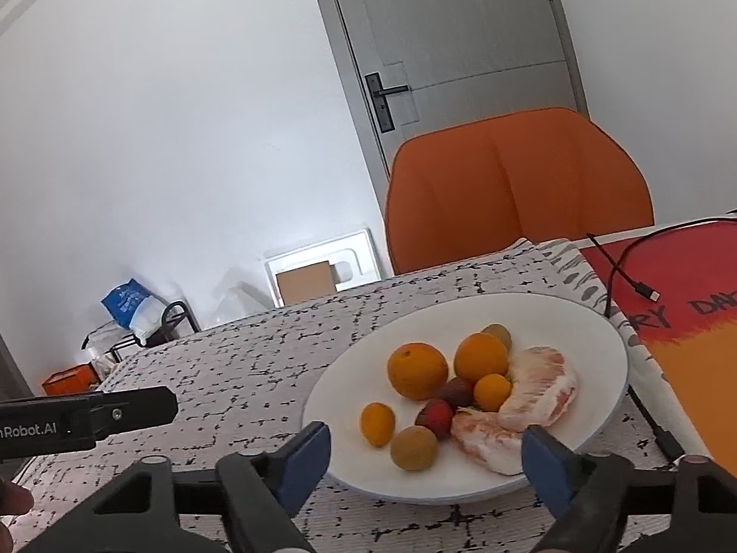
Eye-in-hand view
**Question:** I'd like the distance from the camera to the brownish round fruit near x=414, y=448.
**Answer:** The camera is 24.4 cm from the brownish round fruit near x=414, y=448.

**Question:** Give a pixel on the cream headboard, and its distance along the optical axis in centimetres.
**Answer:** I can't answer that: there isn't a cream headboard in the photo.

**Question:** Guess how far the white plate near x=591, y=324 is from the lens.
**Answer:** Roughly 28.2 cm.

